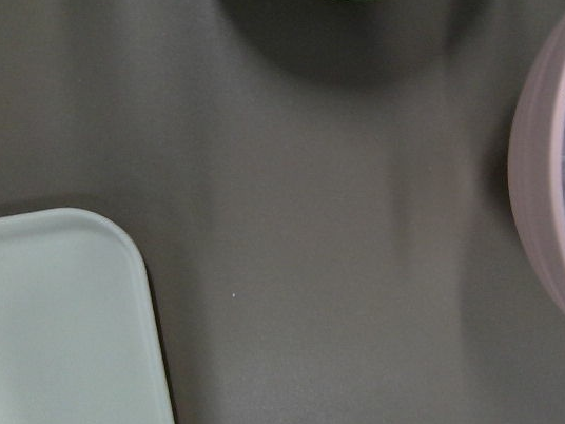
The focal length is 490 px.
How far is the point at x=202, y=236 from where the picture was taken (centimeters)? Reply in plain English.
Relative to the camera, the point at x=202, y=236 sits at a depth of 24.2 cm.

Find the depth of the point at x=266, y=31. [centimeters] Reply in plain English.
The depth at the point at x=266, y=31 is 23.8 cm.

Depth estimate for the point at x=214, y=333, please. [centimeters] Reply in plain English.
The distance between the camera and the point at x=214, y=333 comes out to 24.4 cm.

